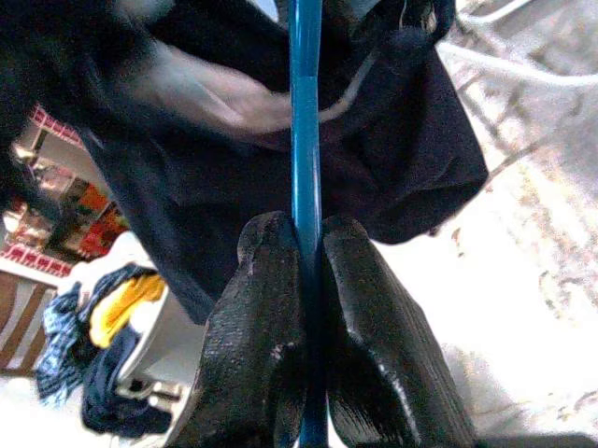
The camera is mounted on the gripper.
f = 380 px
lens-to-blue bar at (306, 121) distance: 99 mm.
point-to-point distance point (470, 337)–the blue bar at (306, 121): 884 mm.
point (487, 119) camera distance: 1073 mm.
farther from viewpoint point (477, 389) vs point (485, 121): Point (485, 121).
